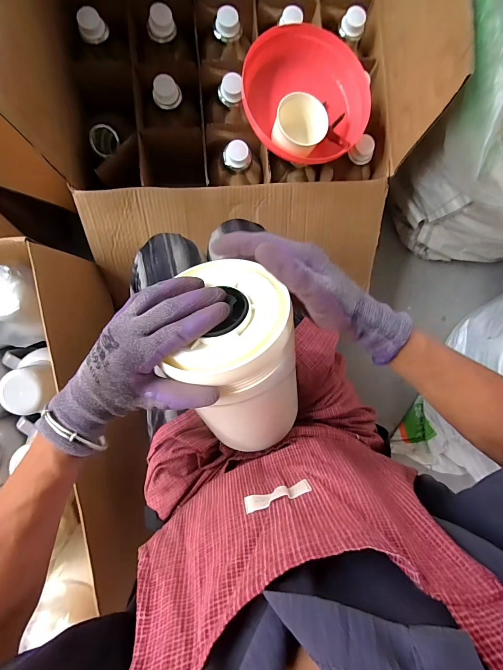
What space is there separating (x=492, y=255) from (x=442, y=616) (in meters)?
0.893

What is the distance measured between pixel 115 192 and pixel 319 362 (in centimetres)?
47.1

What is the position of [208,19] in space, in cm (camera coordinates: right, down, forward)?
(-8.3, -60.2, 60.6)

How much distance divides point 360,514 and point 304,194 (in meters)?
0.561

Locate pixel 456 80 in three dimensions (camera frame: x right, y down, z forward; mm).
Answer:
(264, -329, 410)

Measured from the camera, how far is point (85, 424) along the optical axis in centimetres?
26.2

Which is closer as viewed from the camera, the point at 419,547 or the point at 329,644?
the point at 329,644

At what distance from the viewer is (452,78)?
0.419m

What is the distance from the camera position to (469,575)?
0.188 m

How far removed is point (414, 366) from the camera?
28.9 cm

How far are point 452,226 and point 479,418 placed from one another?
0.601m

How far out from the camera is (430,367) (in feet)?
0.927

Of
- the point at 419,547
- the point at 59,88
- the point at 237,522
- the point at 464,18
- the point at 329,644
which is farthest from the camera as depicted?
the point at 59,88

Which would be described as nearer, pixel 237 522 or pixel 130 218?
pixel 237 522

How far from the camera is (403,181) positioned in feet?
2.600

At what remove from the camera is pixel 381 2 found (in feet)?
1.995

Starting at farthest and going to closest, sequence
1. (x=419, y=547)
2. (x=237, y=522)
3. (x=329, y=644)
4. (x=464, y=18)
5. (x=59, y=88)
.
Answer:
(x=59, y=88), (x=464, y=18), (x=237, y=522), (x=419, y=547), (x=329, y=644)

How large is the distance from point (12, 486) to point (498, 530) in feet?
1.266

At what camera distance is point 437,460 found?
2.802 feet

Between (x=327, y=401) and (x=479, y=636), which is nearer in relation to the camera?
(x=479, y=636)

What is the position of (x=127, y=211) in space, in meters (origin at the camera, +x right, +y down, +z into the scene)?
(-0.232, -0.231, 0.595)

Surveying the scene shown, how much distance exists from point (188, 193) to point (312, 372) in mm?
398

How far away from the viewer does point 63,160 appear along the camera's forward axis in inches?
21.26
